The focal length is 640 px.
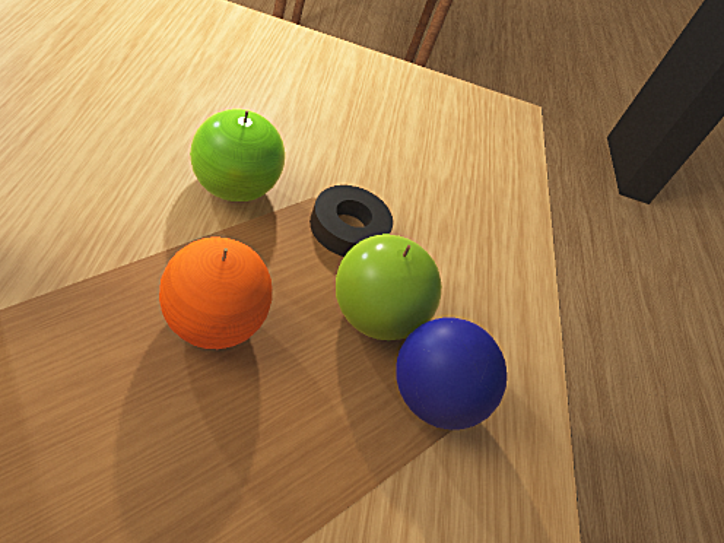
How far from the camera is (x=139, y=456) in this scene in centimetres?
38.5

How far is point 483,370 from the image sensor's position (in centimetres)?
41.3

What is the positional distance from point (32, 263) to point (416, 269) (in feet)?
0.891

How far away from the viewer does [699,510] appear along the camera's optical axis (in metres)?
1.255

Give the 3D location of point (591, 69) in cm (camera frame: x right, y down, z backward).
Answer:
(84.3, -74.5, -234.8)

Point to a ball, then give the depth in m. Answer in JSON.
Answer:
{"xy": [451, 372], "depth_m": 0.409}

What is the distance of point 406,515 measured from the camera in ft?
1.355

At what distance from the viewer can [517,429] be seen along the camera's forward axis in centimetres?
47.8

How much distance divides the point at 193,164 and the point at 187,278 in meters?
0.143

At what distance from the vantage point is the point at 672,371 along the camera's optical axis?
4.805 feet

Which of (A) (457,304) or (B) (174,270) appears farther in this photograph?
(A) (457,304)

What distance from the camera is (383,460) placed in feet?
1.414

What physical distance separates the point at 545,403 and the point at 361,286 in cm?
17.2

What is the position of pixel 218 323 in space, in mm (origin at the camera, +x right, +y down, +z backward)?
(-90, 32, -400)

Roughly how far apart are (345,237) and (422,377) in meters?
0.152

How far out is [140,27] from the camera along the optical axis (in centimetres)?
66.2
